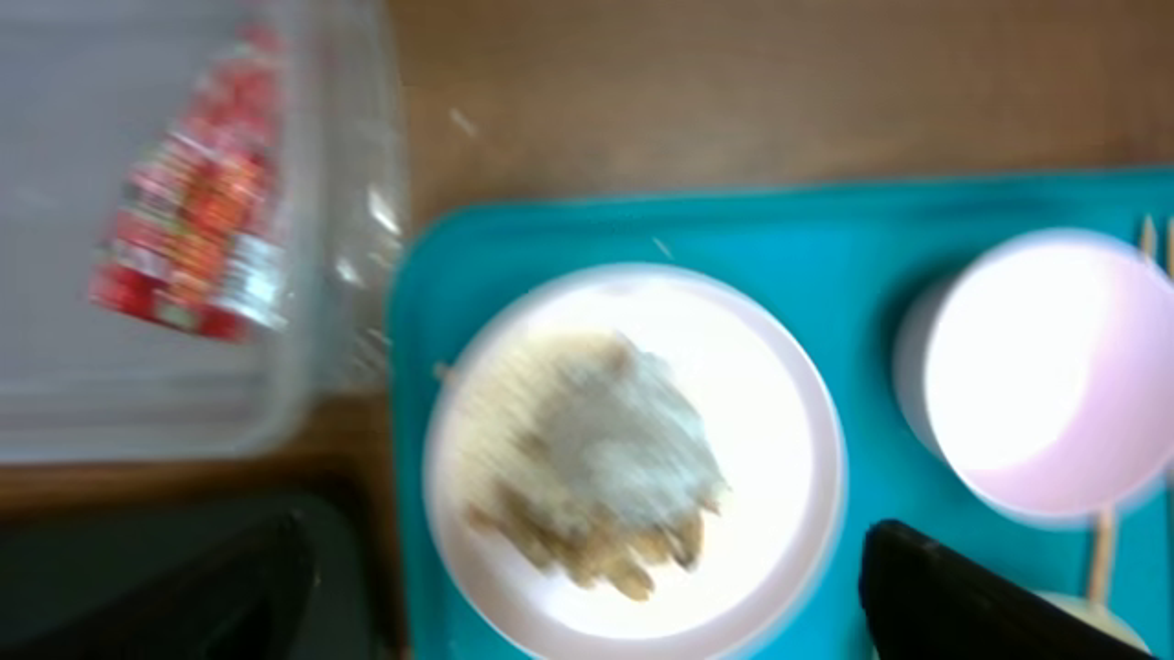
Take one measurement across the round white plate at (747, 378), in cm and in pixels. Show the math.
True span ≈ 18.8 cm
Opposite edges: (426, 462), (844, 462)
Apparent span = 844 - 426 = 418 px
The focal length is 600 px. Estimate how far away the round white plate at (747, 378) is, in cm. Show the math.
Depth = focal length · true span / apparent span = 600 · 18.8 / 418 = 27.0 cm
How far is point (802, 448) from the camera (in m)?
0.278
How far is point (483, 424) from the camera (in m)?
0.268
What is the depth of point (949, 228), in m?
0.286
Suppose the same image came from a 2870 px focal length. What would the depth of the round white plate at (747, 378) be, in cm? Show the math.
Depth = focal length · true span / apparent span = 2870 · 18.8 / 418 = 129.1 cm
